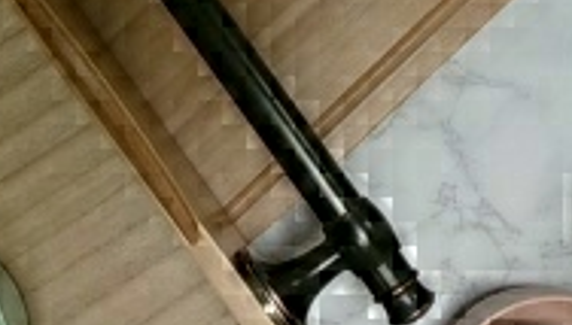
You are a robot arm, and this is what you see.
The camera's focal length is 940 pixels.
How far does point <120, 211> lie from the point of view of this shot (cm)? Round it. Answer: 47
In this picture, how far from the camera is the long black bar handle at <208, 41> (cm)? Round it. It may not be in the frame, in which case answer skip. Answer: 41
